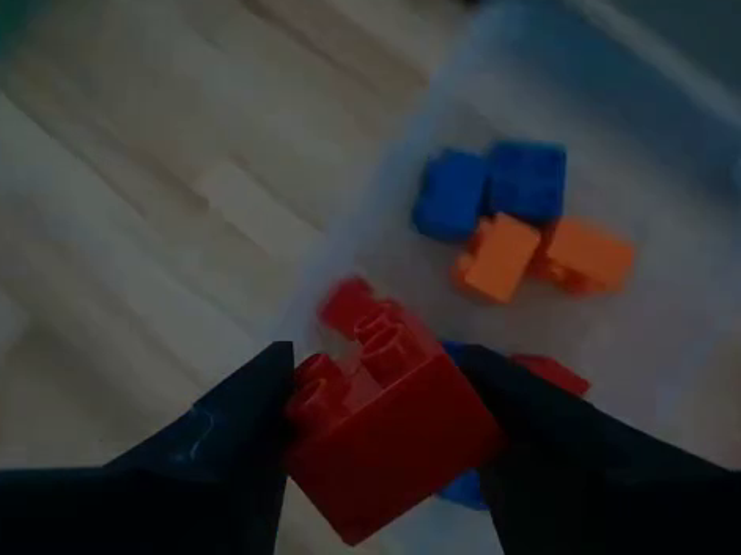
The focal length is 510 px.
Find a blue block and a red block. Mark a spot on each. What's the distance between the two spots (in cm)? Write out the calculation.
Blue block: pixel (449, 202), depth ≈ 20.7 cm
Red block: pixel (389, 415), depth ≈ 7.8 cm
Difference across the image ≈ 6.4 cm
Depth difference = 20.7 - 7.8 = 12.9 cm
Total distance = √(difference across the image² + depth difference²) = √(6.4² + 12.9²) = 14.4 cm
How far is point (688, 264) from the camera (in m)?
0.232
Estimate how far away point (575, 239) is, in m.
0.203
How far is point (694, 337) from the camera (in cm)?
23.0
